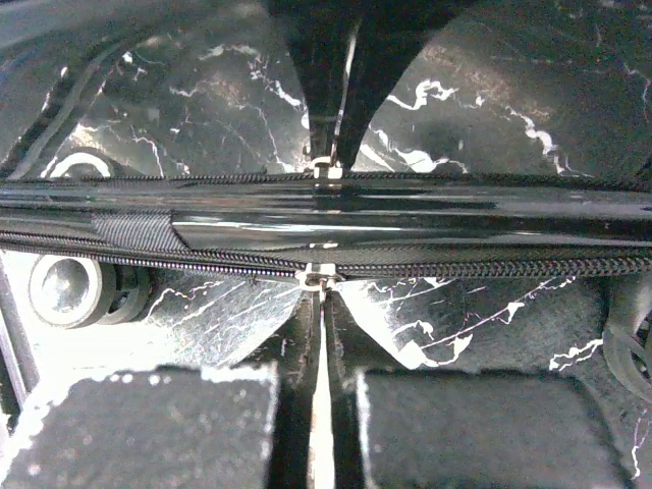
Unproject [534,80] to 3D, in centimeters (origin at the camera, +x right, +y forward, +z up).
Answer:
(11.4, 21.9, 9.3)

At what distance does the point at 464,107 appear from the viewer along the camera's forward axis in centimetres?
22.9

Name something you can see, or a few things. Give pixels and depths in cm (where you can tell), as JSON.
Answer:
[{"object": "metal slider", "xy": [318, 273]}, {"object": "fine-toothed zip", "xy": [489, 267], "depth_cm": 12.3}]

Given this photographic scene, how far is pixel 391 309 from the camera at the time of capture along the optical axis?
231mm

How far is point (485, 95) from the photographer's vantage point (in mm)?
226

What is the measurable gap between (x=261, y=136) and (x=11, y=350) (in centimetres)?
26.7

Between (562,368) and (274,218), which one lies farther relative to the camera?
(562,368)

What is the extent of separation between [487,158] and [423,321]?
3.86 inches

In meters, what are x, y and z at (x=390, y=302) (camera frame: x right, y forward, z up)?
(0.035, 0.231, -0.031)

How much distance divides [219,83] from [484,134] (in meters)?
0.18

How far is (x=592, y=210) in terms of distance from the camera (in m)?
0.11

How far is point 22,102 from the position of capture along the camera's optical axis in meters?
0.32

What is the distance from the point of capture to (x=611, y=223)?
0.371 feet

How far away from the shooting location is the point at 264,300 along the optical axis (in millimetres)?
255

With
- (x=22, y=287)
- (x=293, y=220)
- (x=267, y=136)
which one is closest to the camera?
(x=293, y=220)

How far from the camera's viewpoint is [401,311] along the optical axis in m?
0.23

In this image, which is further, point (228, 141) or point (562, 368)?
point (228, 141)

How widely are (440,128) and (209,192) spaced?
157 millimetres
